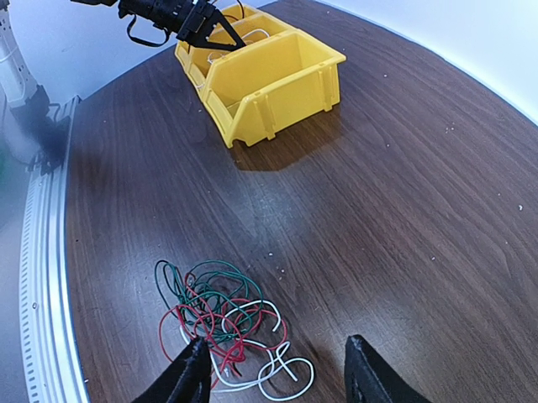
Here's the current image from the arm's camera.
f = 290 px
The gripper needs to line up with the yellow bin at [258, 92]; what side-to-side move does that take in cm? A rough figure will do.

2 to the left

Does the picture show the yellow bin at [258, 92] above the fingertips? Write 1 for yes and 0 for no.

1

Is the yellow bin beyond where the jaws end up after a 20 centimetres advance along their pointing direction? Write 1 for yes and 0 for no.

1

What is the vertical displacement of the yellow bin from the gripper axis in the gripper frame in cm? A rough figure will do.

7 up

